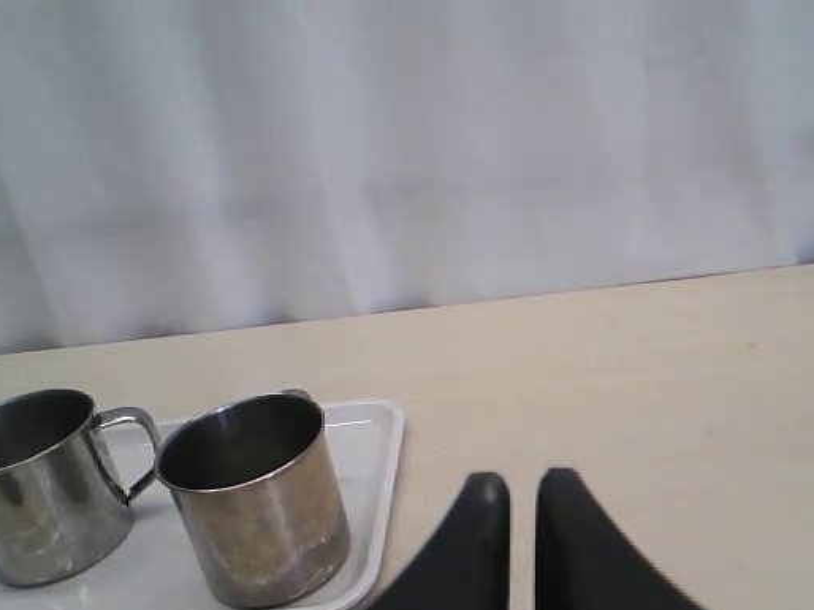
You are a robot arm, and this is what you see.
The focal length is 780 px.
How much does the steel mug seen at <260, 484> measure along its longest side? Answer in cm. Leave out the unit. 11.5
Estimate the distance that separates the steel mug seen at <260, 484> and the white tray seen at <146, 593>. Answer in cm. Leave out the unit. 11.8
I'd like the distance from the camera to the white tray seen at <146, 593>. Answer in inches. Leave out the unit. 17.1
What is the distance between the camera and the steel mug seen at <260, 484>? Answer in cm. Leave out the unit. 38.0
